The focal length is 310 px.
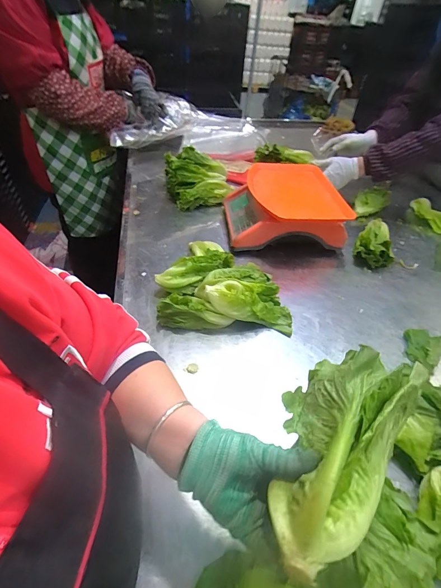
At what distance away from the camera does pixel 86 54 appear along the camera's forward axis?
3.196 feet

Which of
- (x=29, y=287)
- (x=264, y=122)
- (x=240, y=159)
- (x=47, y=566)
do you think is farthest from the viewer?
(x=264, y=122)

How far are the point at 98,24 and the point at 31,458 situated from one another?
136.3 cm

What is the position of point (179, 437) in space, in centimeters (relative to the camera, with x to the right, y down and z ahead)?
(-3.9, 13.8, 29.9)

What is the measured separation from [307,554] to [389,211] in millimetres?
1037

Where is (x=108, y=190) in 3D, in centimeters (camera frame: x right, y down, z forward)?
(-46.4, -43.0, 129.4)

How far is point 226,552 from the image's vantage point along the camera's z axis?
367mm

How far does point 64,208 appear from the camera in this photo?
120.4 centimetres

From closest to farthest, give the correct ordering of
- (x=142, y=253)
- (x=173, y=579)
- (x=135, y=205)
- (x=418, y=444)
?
(x=173, y=579) → (x=418, y=444) → (x=142, y=253) → (x=135, y=205)

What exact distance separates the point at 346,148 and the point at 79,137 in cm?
89.8

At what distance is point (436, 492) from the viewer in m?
0.389

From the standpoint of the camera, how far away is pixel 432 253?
862 mm

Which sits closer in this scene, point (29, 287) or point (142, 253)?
point (29, 287)

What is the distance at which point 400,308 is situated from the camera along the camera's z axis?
710mm

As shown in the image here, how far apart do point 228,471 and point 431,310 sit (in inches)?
25.35

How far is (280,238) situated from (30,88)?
32.79 inches

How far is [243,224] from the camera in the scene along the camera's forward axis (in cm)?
81.5

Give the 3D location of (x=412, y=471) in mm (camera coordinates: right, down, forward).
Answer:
(279, 257, 454)

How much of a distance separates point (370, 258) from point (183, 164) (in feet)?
1.920

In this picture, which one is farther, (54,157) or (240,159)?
(240,159)

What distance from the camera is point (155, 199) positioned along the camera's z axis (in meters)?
1.004

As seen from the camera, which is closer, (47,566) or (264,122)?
(47,566)

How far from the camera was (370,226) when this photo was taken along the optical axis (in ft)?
2.838
